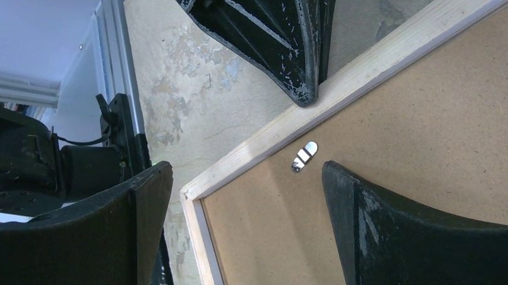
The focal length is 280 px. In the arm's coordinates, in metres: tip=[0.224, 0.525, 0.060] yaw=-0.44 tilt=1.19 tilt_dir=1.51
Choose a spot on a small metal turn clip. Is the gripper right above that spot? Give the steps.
Small metal turn clip: at (304, 156)
Spot straight below the gripper: (283, 168)
Offset right in the picture ≈ 0.016 m
Offset up in the picture ≈ 0.006 m
Picture right, in the arm's axes = (cos(yaw), sin(yaw)) = (cos(-0.44), sin(-0.44)) = (0.905, -0.426)
Picture up, in the arm's axes = (-sin(yaw), cos(yaw)) = (0.426, 0.905)
Move = offset right × picture right + offset up × picture up = 0.016 × (0.905, -0.426) + 0.006 × (0.426, 0.905) = (0.017, -0.001) m
Goal = tip + move = (0.224, 0.525) + (0.017, -0.001) = (0.241, 0.524) m
Distance to move = √(0.017² + (-0.001)²) = 0.017 m
Lined up (within 0.02 m)? 0.017 < 0.02, so yes
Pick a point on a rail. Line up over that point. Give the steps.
Rail: at (381, 61)
Spot straight below the gripper: (283, 168)
Offset right in the picture ≈ 0.066 m
Offset up in the picture ≈ 0.048 m
Picture right, in the arm's axes = (cos(yaw), sin(yaw)) = (cos(-0.44), sin(-0.44)) = (0.905, -0.426)
Picture up, in the arm's axes = (-sin(yaw), cos(yaw)) = (0.426, 0.905)
Move = offset right × picture right + offset up × picture up = 0.066 × (0.905, -0.426) + 0.048 × (0.426, 0.905) = (0.080, 0.015) m
Goal = tip + move = (0.224, 0.525) + (0.080, 0.015) = (0.304, 0.540) m
Distance to move = √(0.080² + 0.015²) = 0.081 m
Lined up before moving (within 0.02 m)? 0.081 ≥ 0.02, so no
